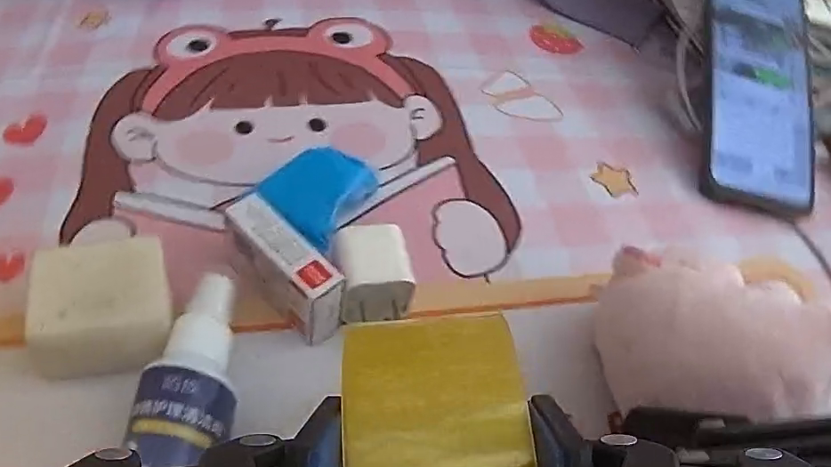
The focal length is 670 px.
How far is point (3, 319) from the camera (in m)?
0.221
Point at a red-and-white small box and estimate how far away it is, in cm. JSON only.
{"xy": [286, 265], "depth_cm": 23.1}
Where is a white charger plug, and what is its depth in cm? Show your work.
Pixel: (375, 274)
Edge pixels: (344, 275), (412, 268)
Size in pixels = sqrt((412 - 344)^2 + (275 - 268)^2) = 68 px
Physical size ≈ 2.6 cm
Distance = focal length * physical size / size in pixels = 670 * 2.6 / 68 = 25.6 cm
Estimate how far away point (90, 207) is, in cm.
26.7
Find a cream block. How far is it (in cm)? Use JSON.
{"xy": [97, 302], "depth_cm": 20.7}
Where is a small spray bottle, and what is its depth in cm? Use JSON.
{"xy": [193, 376], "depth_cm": 19.5}
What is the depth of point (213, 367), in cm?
20.0
